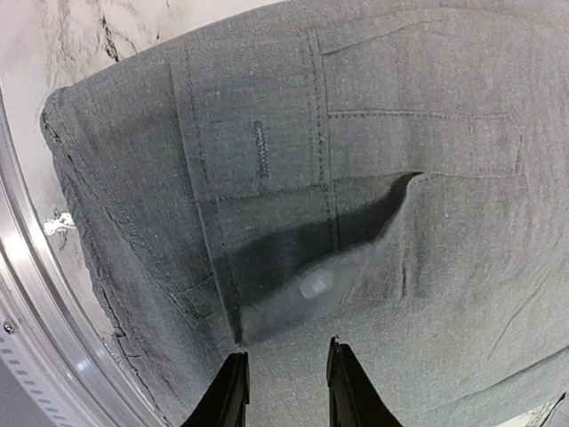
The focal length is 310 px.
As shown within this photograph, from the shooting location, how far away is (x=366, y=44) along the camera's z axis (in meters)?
0.10

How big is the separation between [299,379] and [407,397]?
76 millimetres

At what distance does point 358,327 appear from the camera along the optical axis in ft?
0.46

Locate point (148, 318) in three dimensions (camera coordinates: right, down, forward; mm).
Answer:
(-64, 53, 136)

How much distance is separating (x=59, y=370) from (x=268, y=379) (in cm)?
14.7

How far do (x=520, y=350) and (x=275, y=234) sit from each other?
198mm

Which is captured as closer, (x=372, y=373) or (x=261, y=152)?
(x=261, y=152)

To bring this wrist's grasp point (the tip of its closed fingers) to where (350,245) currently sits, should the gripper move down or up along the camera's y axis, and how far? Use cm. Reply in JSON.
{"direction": "up", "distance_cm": 3.7}

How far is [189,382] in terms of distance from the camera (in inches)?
5.95

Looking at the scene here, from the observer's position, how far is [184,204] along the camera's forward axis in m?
0.12

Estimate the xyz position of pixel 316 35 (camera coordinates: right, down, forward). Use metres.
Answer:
(0.015, -0.067, 0.103)

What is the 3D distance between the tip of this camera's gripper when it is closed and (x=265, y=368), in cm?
6.4

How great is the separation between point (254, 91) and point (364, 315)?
111 mm

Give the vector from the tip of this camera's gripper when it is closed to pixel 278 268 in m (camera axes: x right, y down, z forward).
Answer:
(-0.001, -0.028, 0.034)

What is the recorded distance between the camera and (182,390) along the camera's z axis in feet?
0.50

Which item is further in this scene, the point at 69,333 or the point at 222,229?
the point at 69,333

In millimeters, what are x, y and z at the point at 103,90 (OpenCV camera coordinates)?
(-69, -48, 102)

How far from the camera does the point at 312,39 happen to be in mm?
104

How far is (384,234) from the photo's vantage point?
0.411 ft

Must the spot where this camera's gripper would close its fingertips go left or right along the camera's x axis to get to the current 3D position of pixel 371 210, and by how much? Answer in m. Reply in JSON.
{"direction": "right", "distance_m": 0.038}

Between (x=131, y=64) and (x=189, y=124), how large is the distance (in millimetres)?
35

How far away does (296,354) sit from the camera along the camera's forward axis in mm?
145

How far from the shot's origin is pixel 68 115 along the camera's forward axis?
10.2cm
